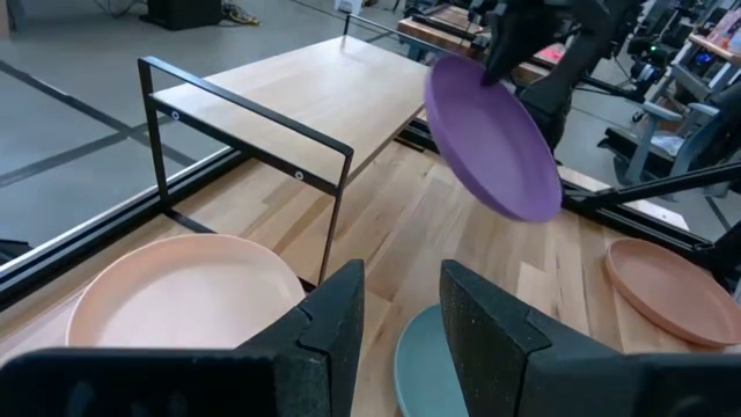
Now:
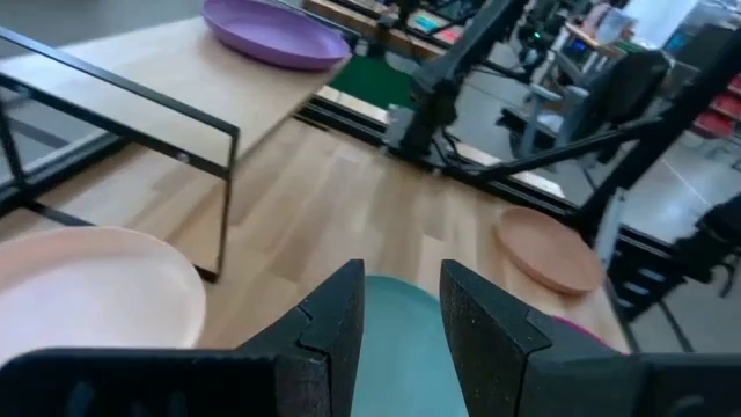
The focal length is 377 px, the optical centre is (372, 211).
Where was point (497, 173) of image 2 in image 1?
[606, 200]
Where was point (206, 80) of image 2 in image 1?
[319, 103]
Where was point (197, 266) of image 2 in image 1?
[300, 278]
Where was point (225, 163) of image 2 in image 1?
[337, 182]
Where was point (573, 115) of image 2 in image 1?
[696, 136]
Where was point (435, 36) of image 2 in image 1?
[536, 55]
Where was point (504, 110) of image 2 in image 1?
[608, 131]
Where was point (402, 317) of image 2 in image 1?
hidden
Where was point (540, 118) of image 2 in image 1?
[653, 140]
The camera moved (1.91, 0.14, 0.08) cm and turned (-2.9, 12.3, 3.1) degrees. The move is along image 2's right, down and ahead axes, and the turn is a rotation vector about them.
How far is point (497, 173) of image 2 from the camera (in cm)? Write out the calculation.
Match in image 1: (606, 200)
Lens distortion: small
With the camera's turn undone = (606, 200) rotated by (2.9, -12.3, -3.1) degrees = (505, 173)
Shift in x = 505 - 497 = 8 px, too small to triangulate
Depth ≈ 71.6 cm
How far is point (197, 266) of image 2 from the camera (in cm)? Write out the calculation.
Match in image 1: (300, 278)
Lens distortion: small
With the camera's turn undone = (300, 278) rotated by (2.9, -12.3, -3.1) degrees = (216, 268)
Shift in x = 216 - 197 = 19 px
Pixels from centre = 216 - 372 = -156 px
Depth = (focal length · move right - pixels from centre · move ahead) / shift = (377 · 1.91 - (-156) · 0.08) / 19 = (720.07 - (-12.48)) / 19 = 732.55 / 19 = 38.6 cm
